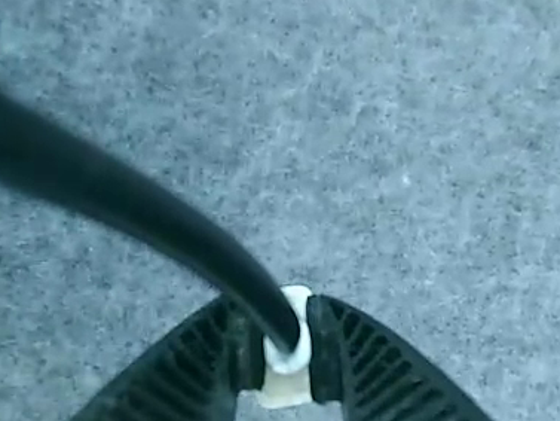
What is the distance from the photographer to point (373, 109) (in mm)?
173

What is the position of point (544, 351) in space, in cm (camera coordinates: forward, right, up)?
(17.7, 7.1, -3.8)

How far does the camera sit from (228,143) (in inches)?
6.89

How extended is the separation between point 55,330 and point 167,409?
0.299 ft

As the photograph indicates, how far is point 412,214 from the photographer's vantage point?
175 millimetres

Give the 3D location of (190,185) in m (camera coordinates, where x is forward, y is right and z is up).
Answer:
(0.176, -0.023, 0.007)

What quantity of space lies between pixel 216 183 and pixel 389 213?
0.152ft

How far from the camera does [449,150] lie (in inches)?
6.84

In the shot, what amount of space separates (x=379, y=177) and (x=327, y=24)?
4.2 cm

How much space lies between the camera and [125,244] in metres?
0.18

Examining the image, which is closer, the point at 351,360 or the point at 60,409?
the point at 351,360

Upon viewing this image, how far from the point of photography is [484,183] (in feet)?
0.57

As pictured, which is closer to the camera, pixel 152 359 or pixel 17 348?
pixel 152 359

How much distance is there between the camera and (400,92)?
0.17 meters

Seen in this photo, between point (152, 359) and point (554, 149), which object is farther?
point (554, 149)

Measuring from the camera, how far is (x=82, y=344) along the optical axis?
0.585ft

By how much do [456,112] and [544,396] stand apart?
0.08m

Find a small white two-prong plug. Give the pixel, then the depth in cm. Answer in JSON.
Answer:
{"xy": [285, 368], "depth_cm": 12.2}
